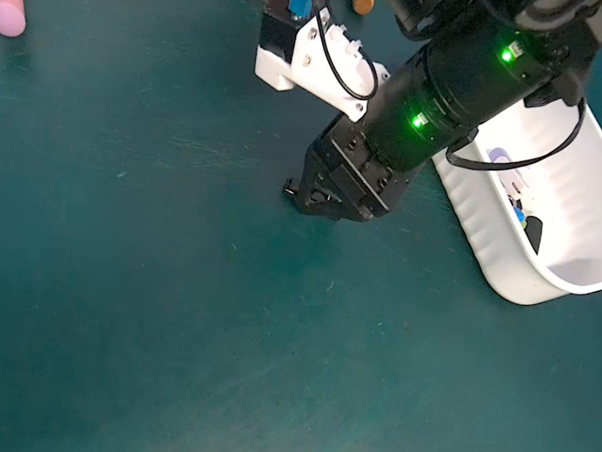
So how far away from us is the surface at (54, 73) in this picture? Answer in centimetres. 36.4 centimetres
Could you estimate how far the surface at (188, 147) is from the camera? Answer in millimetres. 381 millimetres
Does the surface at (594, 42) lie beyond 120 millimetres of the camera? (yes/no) yes
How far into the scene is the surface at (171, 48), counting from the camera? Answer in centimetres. 41.5 centimetres
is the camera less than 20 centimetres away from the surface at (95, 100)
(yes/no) no
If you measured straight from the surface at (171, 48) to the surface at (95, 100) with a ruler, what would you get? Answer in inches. 3.4 inches
